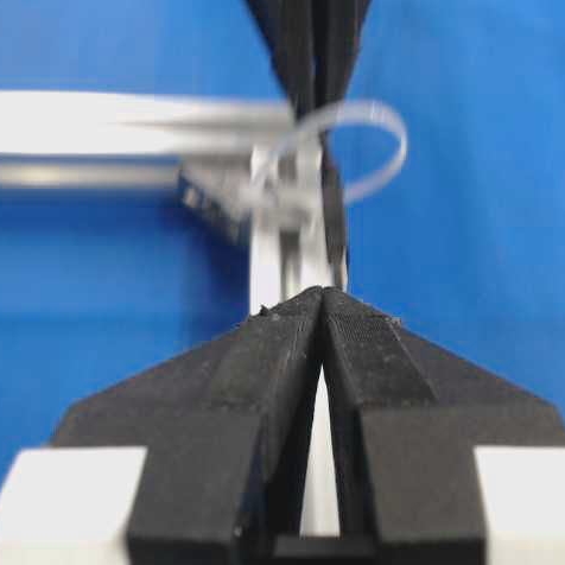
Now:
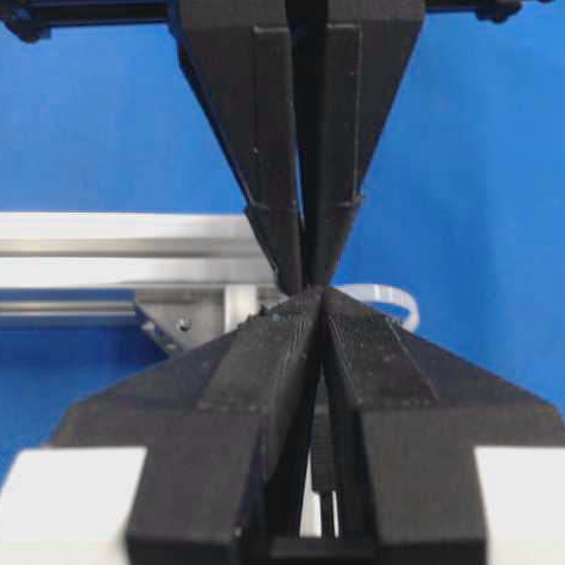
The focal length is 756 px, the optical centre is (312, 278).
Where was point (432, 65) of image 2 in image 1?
[418, 17]
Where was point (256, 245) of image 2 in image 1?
[276, 124]
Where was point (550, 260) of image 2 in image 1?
[520, 154]
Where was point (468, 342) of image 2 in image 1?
[452, 210]
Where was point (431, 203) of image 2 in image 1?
[419, 113]
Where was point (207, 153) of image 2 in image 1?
[232, 77]
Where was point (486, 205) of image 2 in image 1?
[465, 115]
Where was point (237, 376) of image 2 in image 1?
on the gripper
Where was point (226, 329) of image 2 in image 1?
[253, 180]
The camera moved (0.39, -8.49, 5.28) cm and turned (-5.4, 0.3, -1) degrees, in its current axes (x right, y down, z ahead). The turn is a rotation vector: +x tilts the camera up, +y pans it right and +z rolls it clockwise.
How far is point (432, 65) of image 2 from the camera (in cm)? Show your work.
In image 1: (418, 17)
Lens distortion: small
Corrected for the turn = (418, 17) rotated by (5.4, -0.3, 1) degrees = (423, -63)
Parallax in y = -63 − 65 = -128 px
Pixels from centre = -63 − 278 = -341 px
Depth = (focal length × move down − pixels from centre × move ahead) ÷ parallax = (756 × (-8.49) − (-341) × 5.28) ÷ (-128) = (-6418.44 − (-1800.48)) ÷ (-128) = -4617.96 ÷ (-128) = 36.1 cm
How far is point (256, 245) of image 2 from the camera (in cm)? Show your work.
In image 1: (276, 124)
Lens distortion: small
Corrected for the turn = (276, 124) rotated by (5.4, -0.3, 1) degrees = (275, 47)
Parallax in y = 47 − 245 = -198 px
Pixels from centre = 47 − 278 = -231 px
Depth = (focal length × move down − pixels from centre × move ahead) ÷ parallax = (756 × (-8.49) − (-231) × 5.28) ÷ (-198) = (-6418.44 − (-1219.68)) ÷ (-198) = -5198.76 ÷ (-198) = 26.3 cm
